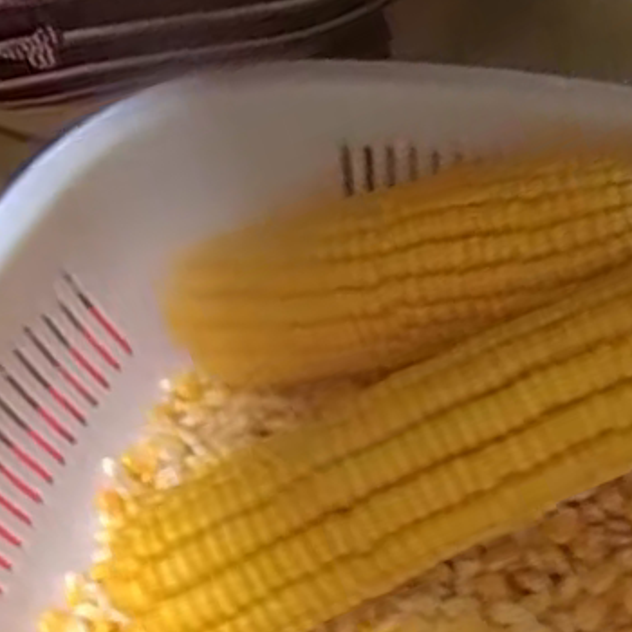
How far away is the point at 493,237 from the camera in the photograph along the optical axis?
276 mm

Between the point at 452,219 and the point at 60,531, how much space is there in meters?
0.153

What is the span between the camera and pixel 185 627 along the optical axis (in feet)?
0.845

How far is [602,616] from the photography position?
28.6cm

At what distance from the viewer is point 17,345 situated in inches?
12.17

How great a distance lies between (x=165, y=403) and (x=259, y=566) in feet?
0.356

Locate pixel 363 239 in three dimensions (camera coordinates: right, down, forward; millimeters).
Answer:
(14, -22, 297)

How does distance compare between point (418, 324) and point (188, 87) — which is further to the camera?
point (188, 87)

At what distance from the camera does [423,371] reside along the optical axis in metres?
0.260

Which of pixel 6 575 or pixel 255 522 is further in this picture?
pixel 6 575

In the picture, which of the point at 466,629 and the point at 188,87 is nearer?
the point at 466,629

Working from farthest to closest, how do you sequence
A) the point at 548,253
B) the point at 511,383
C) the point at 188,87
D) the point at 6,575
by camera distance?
the point at 188,87
the point at 6,575
the point at 548,253
the point at 511,383

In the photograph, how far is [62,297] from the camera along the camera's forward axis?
32.3 cm

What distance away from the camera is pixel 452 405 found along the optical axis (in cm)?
24.8

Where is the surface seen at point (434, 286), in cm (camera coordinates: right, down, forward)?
(3.3, -0.8, 28.4)

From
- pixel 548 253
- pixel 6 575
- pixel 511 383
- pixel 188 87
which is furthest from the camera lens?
pixel 188 87

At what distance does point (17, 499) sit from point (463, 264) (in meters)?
0.150

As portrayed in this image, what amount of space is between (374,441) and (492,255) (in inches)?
2.46

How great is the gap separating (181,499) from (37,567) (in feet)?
0.213

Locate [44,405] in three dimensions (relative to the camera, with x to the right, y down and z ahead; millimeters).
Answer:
(-84, 28, 318)

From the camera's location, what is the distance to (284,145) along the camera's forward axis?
1.113ft

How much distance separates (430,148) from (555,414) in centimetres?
12.1

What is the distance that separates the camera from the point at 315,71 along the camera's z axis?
32.8 centimetres
